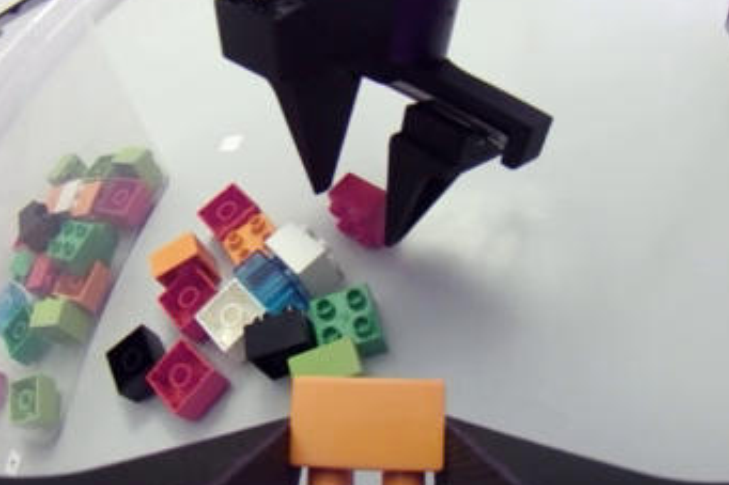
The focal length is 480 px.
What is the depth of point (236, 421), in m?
0.25
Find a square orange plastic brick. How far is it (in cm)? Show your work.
Position in the image: (368, 421)
Edge pixels: (365, 469), (369, 379)
Apparent size = √((369 − 365)² + (469 − 379)²) = 90 px
True size ≈ 1.9 cm
Depth = focal length × true size ÷ apparent size = 480 × 1.9 ÷ 90 = 10.1 cm
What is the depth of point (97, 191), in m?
0.28
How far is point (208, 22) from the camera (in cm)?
48.8
